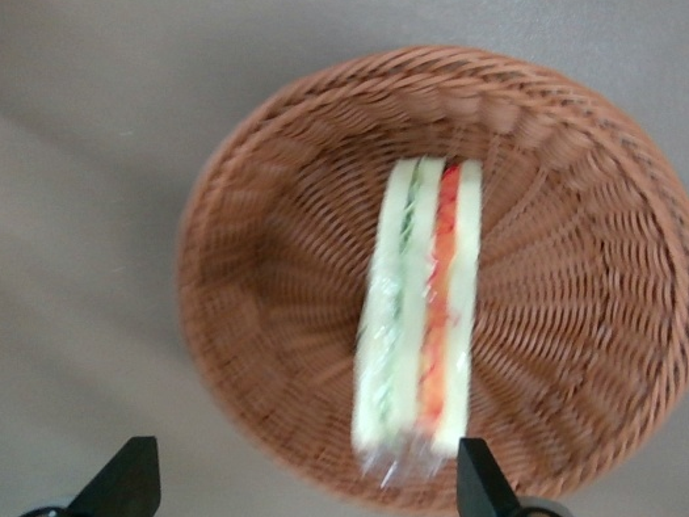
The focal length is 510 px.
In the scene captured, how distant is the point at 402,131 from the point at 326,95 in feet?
0.198

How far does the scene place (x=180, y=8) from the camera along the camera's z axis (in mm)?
300

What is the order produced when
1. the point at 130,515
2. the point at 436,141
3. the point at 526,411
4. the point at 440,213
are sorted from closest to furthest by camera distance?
the point at 130,515
the point at 440,213
the point at 436,141
the point at 526,411

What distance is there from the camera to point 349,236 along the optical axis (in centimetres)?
31.8

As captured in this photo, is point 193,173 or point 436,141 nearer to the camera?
point 436,141

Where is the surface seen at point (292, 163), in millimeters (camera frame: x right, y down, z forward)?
(-30, -54, 296)

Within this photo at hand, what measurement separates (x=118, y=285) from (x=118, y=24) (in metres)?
0.177

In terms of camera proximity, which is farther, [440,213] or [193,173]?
[193,173]

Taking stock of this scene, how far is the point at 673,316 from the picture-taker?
0.259m

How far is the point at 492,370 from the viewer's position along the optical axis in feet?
1.113

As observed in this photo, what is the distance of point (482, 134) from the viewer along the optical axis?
28.2 cm

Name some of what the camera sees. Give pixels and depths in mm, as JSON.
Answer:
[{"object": "sandwich", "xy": [419, 322], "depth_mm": 238}, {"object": "basket", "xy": [255, 261], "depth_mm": 335}]

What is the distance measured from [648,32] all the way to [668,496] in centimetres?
31.9

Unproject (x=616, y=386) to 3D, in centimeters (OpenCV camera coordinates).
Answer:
(16.2, 7.6, 29.7)

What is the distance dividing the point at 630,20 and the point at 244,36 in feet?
0.680

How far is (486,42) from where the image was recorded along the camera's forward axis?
0.914ft

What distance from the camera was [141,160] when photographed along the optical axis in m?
0.339

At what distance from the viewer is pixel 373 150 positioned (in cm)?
29.6
